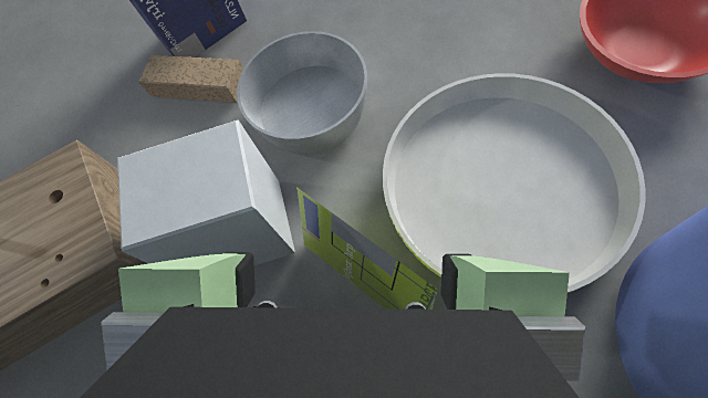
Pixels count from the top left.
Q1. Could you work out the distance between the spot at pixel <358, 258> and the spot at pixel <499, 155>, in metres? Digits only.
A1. 0.098

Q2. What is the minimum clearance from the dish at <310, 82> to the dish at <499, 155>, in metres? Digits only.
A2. 0.023

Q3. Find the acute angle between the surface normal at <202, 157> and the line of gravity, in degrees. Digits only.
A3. 0

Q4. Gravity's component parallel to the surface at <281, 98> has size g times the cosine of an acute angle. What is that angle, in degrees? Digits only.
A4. 90

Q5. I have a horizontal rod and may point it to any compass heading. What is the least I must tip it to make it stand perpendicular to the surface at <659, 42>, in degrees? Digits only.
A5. 90

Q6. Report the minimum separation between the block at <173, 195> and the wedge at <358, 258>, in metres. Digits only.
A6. 0.005

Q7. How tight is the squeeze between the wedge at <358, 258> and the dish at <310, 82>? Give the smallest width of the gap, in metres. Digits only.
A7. 0.040

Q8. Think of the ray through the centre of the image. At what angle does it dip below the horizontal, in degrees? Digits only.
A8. 65

